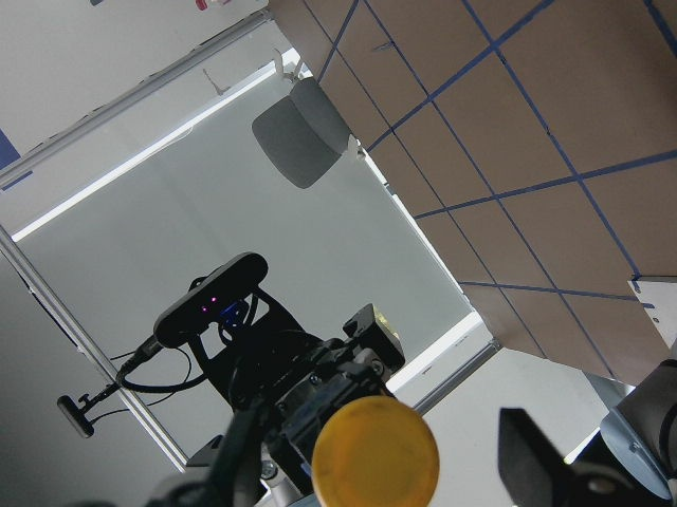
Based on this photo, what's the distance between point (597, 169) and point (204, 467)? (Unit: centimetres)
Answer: 68.7 cm
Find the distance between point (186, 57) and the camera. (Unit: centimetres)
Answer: 136.7 cm
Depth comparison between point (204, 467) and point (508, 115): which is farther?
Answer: point (508, 115)
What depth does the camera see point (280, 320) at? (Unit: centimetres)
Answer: 33.5 cm
